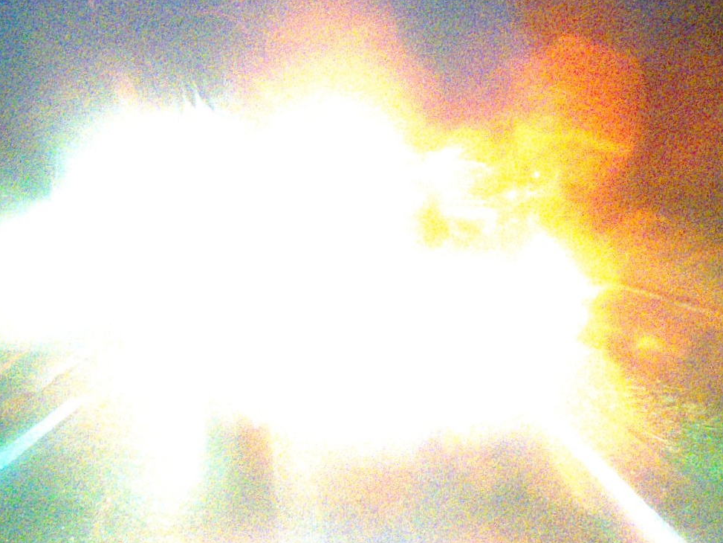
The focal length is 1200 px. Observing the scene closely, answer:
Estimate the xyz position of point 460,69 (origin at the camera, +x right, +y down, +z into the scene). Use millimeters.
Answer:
(525, -1025, 6340)

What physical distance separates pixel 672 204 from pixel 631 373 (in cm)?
2117

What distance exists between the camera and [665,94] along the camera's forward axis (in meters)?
32.7

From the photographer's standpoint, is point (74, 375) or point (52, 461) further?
point (74, 375)

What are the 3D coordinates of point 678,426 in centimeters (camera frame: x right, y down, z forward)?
(203, 94, 774)

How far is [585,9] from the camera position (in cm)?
3875

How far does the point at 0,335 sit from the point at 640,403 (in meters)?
7.39

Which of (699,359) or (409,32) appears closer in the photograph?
(409,32)

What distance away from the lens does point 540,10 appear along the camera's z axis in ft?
126

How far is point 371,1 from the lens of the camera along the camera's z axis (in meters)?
6.07

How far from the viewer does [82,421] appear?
8302 mm

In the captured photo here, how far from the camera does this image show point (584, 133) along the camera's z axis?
3957 cm

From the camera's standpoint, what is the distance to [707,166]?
2806 centimetres

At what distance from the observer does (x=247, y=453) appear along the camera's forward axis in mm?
6386

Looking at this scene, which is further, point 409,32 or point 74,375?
point 74,375

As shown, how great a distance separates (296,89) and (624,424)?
11.3 feet

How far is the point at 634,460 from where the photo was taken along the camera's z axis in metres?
7.48

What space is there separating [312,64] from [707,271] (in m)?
18.2

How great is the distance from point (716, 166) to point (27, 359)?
18946 mm

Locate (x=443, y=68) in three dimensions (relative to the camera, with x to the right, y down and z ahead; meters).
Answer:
(0.43, -1.02, 6.33)

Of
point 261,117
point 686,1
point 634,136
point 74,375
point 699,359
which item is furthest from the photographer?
point 634,136

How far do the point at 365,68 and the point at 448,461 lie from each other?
6.72ft

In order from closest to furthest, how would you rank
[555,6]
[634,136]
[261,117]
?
[261,117]
[634,136]
[555,6]
